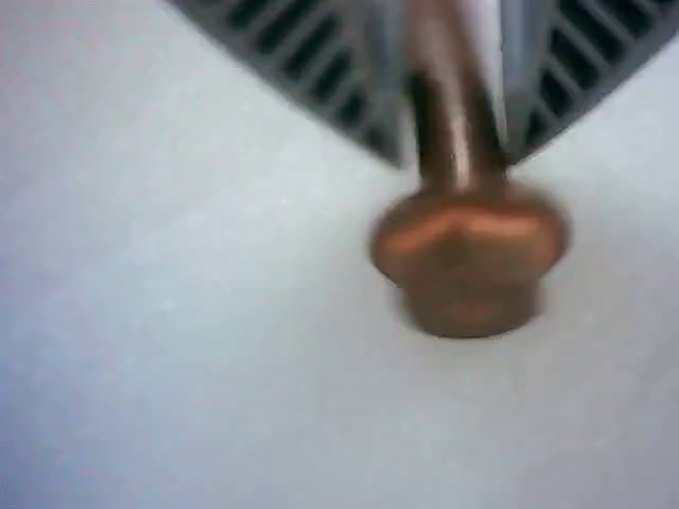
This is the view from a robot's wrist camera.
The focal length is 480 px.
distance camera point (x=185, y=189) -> 13.0 cm, roughly.
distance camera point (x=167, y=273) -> 13.8 cm, roughly.
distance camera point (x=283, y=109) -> 12.6 cm, roughly.
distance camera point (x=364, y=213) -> 13.9 cm, roughly.
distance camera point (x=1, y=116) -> 11.9 cm, roughly.
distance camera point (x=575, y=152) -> 14.1 cm, roughly.
